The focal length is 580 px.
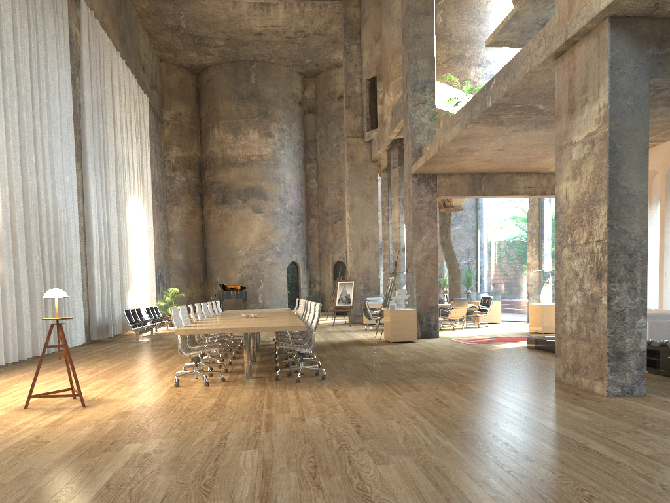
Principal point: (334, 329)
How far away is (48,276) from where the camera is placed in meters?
11.7

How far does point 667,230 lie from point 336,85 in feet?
63.6

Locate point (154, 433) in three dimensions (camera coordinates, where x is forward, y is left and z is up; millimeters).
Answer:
(4923, 1549, -894)

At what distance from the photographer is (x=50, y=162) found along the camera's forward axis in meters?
12.0

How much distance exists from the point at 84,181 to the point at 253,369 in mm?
8685

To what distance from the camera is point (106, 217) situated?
15689 millimetres

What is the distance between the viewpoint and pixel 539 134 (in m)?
10.2

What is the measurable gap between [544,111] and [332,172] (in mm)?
19188

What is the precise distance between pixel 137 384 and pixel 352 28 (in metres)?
16.8

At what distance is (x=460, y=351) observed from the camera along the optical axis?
10684 mm

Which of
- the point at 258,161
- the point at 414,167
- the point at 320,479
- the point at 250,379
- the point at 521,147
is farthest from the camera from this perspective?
the point at 258,161

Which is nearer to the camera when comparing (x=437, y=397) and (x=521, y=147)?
(x=437, y=397)

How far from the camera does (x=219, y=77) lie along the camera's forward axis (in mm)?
26047

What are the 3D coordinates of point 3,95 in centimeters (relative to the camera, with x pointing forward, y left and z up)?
(1001, 577, 407)

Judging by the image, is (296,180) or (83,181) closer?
(83,181)

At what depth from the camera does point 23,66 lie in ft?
35.4

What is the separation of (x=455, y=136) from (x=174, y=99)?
19.7m

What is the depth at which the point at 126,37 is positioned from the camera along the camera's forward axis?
19553 mm

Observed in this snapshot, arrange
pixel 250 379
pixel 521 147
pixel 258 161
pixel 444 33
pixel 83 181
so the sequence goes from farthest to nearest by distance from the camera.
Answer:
pixel 258 161 → pixel 444 33 → pixel 83 181 → pixel 521 147 → pixel 250 379

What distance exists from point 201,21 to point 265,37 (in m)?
2.72

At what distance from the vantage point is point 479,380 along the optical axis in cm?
727

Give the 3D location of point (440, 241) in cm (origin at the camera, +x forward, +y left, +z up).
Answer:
(2132, -392, 326)

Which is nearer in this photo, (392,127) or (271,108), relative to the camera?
(392,127)
